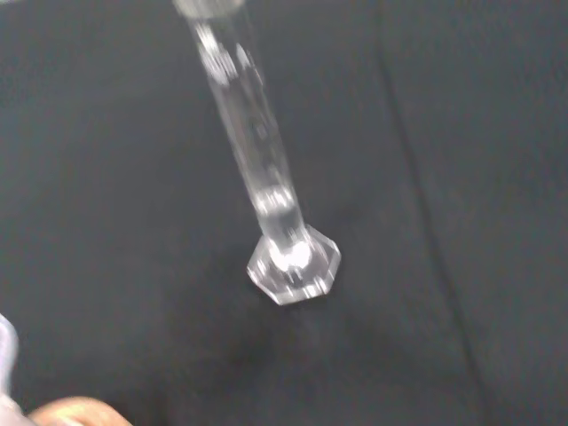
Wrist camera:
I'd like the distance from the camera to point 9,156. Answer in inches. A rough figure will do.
21 inches
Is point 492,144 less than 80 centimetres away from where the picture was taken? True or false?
true
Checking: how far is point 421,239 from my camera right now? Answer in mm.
365 millimetres
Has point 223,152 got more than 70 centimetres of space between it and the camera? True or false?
false
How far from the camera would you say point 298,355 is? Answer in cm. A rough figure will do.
32 centimetres
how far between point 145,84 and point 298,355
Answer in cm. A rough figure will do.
38 centimetres
